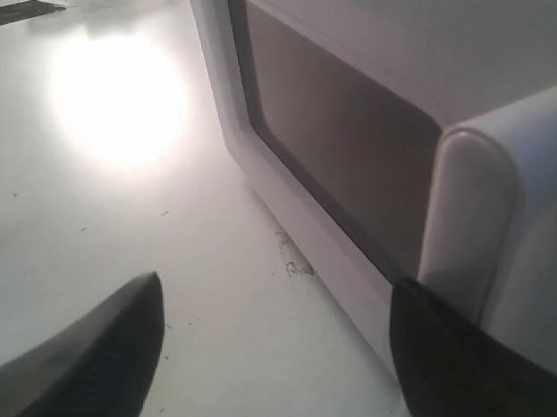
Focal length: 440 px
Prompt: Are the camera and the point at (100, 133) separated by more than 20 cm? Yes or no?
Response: Yes

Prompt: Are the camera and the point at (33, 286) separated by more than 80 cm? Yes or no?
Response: No

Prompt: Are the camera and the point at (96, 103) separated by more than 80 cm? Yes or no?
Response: No

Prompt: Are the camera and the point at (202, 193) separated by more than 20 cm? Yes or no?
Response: Yes

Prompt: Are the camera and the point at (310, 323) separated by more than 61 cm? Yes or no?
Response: No

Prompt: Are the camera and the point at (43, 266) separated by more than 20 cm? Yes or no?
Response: Yes

